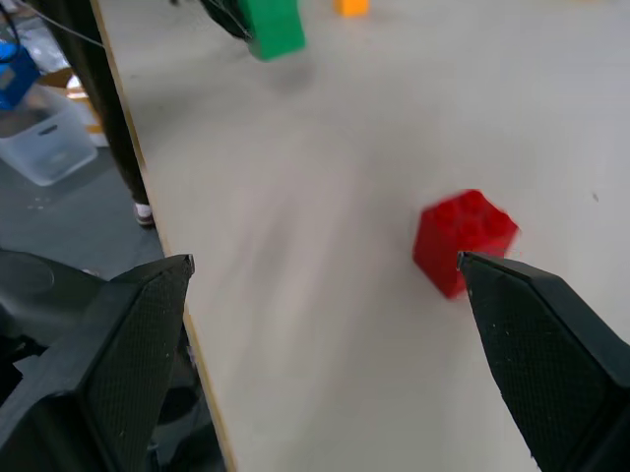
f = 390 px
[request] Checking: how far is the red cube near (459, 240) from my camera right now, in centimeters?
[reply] 17.6 cm
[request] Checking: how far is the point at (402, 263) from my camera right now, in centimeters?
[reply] 21.5 cm
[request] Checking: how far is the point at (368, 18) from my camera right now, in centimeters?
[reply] 44.4 cm
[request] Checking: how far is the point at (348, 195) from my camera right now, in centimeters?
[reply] 25.3 cm
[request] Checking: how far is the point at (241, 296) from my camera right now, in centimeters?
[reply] 20.8 cm
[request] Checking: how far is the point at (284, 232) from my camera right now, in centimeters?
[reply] 23.5 cm
